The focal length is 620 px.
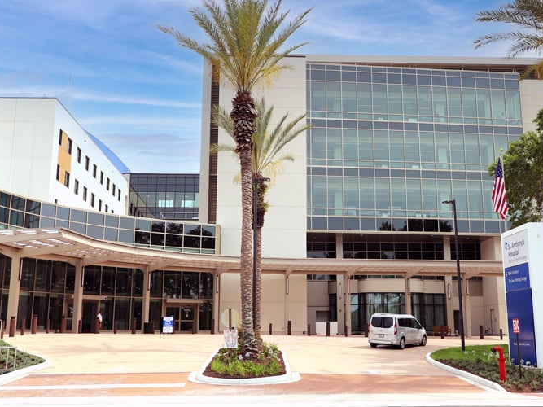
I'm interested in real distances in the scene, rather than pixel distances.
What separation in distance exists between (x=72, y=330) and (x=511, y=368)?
90.3ft

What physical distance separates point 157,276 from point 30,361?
24.9 m

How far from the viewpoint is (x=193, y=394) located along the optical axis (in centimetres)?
1476

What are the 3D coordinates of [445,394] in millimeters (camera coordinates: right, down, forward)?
(4234, 4639, 14873)

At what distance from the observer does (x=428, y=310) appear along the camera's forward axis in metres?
50.4

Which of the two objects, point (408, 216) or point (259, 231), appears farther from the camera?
point (408, 216)

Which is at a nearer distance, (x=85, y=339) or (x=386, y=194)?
(x=85, y=339)

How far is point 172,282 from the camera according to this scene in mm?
45707

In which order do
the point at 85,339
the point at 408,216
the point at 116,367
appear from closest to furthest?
the point at 116,367 < the point at 85,339 < the point at 408,216

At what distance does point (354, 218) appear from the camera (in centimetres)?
4858

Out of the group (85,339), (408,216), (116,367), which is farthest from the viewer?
(408,216)

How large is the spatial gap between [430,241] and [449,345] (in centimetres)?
2062

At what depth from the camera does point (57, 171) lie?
4710cm

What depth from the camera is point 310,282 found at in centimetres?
5127

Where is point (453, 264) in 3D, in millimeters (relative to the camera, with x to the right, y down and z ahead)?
(13340, 4435, 44747)

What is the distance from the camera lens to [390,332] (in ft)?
94.9

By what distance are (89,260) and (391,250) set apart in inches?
972

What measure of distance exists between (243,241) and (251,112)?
178 inches

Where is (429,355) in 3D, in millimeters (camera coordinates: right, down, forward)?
(6261, 6017, 24277)

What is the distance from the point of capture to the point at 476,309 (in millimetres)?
52281

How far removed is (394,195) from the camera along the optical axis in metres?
49.0

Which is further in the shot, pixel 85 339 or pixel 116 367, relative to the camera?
pixel 85 339

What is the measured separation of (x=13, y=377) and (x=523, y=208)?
2369 cm
